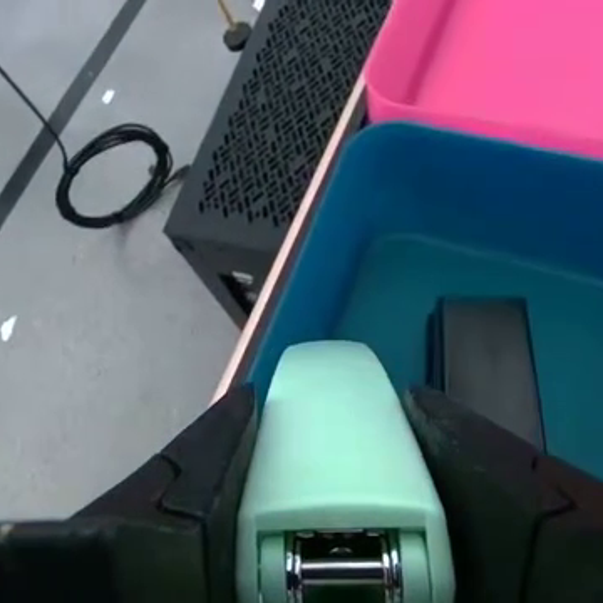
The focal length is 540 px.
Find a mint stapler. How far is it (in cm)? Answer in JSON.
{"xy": [334, 453], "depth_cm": 7.9}
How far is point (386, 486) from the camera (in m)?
0.071
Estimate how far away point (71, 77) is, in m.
1.632
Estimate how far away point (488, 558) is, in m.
0.070
